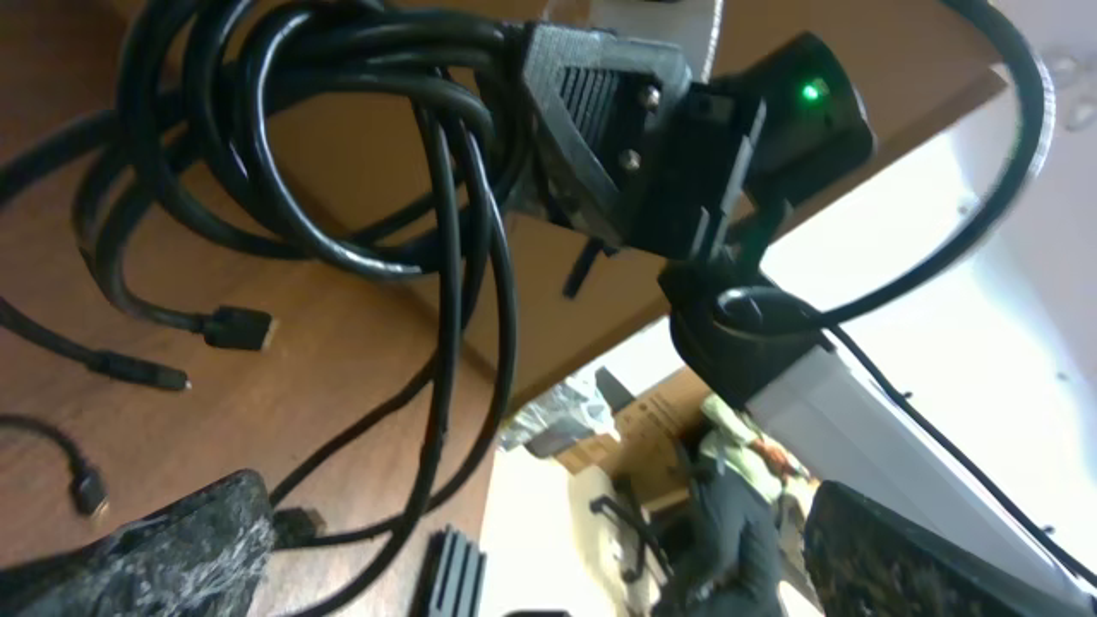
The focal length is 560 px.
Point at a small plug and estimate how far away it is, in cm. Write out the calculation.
Pixel: (86, 489)
Edges: (79, 468), (97, 514)
Apparent size = sqrt((97 - 79)**2 + (514 - 468)**2) = 49 px
Physical size ~ 3.4 cm
Depth = focal length * physical size / apparent size = 560 * 3.4 / 49 = 38.9 cm
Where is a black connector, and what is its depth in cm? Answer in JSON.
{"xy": [131, 369], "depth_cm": 43.9}
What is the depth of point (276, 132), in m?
0.783
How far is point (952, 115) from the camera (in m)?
0.699
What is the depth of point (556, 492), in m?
2.541
